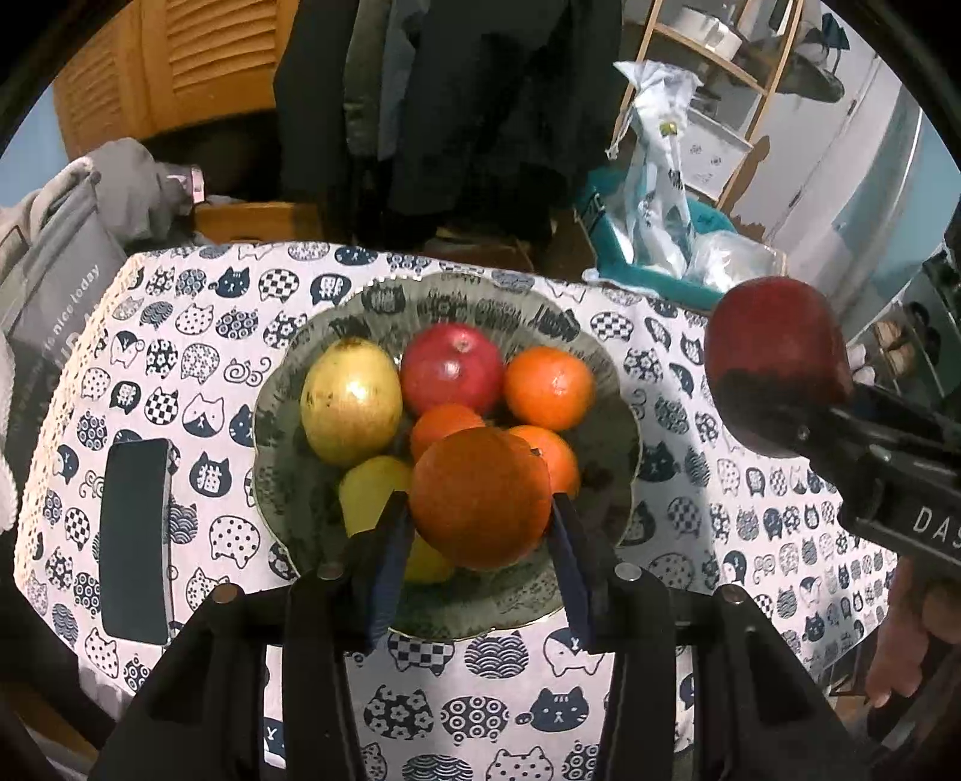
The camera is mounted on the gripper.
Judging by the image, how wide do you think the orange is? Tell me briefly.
Around 4.2 centimetres across.
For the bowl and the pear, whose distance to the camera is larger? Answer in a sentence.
I think the bowl.
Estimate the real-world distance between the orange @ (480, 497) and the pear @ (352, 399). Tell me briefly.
Just about 12.9 centimetres.
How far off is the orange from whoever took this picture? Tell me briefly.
9.8 centimetres or so.
